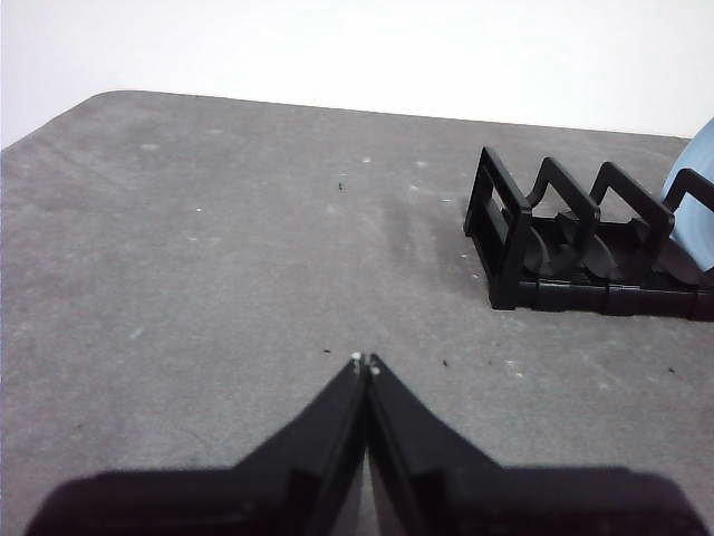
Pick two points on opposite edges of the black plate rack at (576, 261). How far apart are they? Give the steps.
Real size ≈ 16.2 cm
Opposite edges: (464, 226), (671, 238)
Size in the image = √((671 - 464)² + (238 - 226)²) = 207 px
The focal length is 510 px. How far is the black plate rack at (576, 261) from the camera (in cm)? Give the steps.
Depth = focal length · real size / size in the image = 510 · 16.2 / 207 = 39.9 cm
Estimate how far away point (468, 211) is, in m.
0.458
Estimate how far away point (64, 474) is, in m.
0.227
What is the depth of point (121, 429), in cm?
25.0
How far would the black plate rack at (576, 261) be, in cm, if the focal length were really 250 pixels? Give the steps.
Depth = focal length · real size / size in the image = 250 · 16.2 / 207 = 19.6 cm
